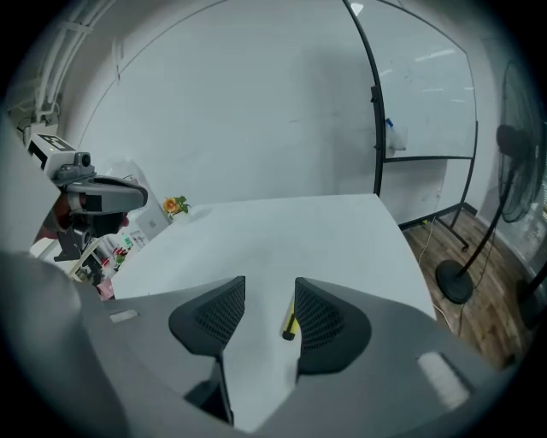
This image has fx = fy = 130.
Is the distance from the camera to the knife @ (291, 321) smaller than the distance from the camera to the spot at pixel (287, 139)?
Yes.
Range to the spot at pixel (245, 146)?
Roughly 70.9cm.
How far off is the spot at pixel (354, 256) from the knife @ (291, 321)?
Roughly 17.1cm.
